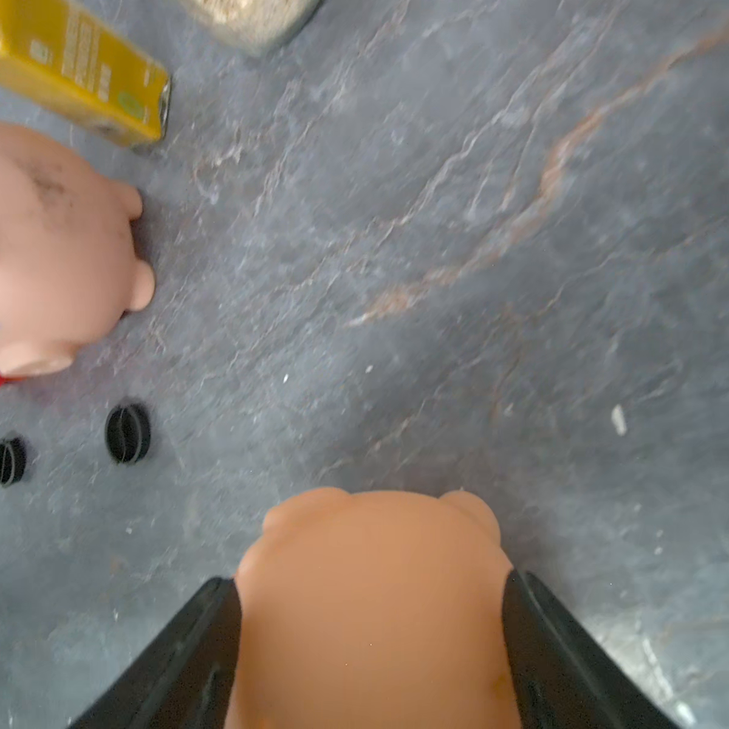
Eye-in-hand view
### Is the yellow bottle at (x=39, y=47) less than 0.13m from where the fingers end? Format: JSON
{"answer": false}

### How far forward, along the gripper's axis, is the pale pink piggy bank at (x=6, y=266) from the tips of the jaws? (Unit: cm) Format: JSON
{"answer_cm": 11.3}

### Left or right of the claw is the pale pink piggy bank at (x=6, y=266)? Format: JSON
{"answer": "left"}

